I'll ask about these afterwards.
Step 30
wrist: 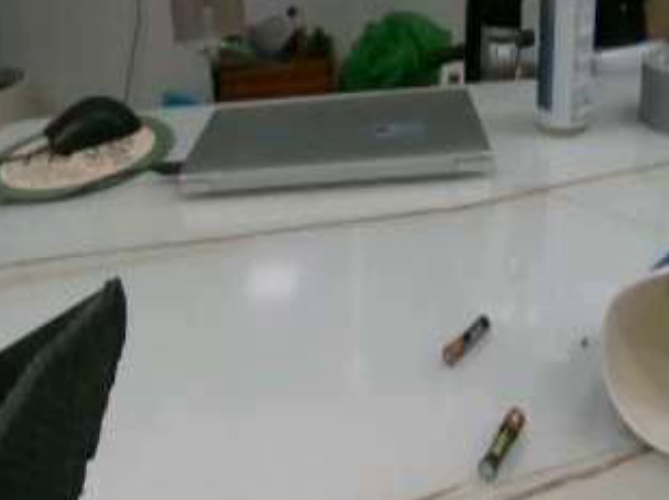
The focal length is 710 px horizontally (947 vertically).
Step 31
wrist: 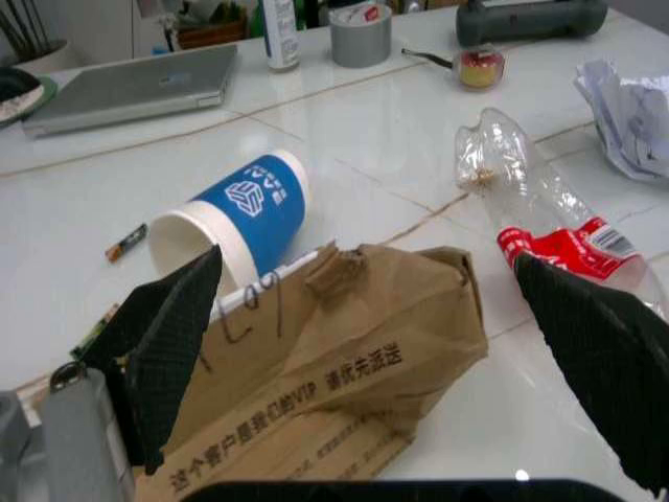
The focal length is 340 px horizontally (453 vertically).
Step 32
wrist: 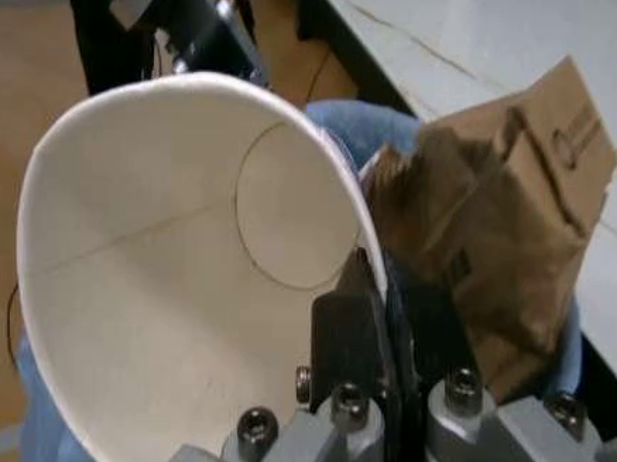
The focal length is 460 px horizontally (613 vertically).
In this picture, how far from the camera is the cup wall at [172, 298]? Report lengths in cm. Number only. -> 17.4
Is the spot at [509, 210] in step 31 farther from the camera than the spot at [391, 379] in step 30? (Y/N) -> N
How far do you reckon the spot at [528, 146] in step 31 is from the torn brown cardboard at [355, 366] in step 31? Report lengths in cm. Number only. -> 23.2
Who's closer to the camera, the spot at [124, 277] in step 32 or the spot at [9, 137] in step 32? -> spot at [124, 277] in step 32
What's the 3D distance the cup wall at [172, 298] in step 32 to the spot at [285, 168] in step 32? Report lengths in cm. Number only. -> 5.6
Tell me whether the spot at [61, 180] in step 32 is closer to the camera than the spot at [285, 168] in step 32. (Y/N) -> Y
